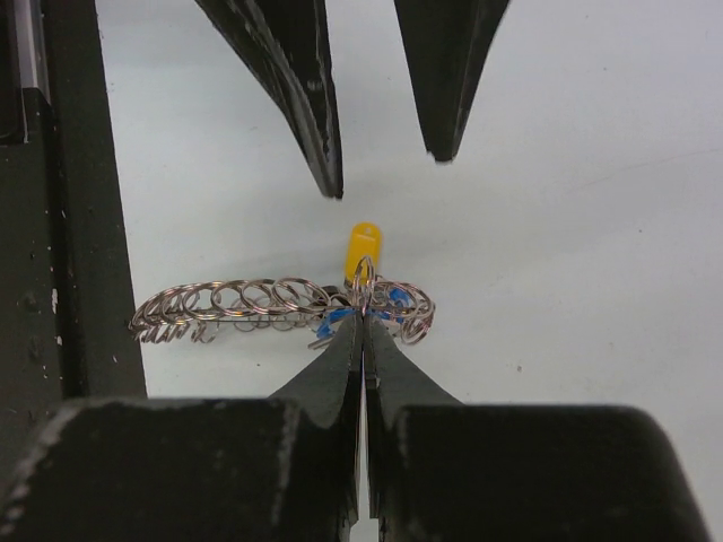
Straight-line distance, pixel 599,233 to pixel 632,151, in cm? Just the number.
10.3
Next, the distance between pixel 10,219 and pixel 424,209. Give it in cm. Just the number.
27.4
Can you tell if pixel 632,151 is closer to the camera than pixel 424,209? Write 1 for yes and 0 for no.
0
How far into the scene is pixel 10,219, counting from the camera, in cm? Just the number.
26.8
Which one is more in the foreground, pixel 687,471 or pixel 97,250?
pixel 97,250
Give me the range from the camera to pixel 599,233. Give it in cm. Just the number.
37.7
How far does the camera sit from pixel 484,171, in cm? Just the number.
36.6
